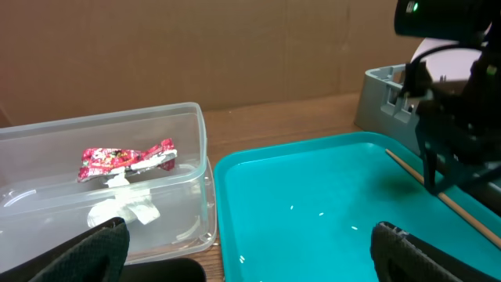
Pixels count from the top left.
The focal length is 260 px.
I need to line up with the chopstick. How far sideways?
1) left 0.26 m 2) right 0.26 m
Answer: 2
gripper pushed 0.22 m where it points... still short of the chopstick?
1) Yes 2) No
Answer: 2
